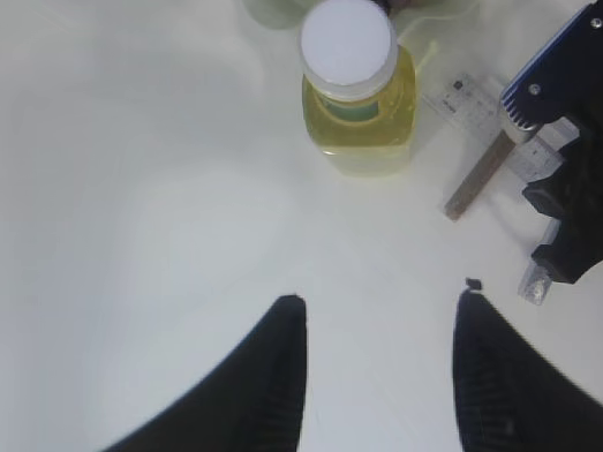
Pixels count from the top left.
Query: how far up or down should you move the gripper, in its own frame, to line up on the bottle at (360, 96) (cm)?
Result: 2.2 cm up.
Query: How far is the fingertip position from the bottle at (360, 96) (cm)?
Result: 13.7 cm.
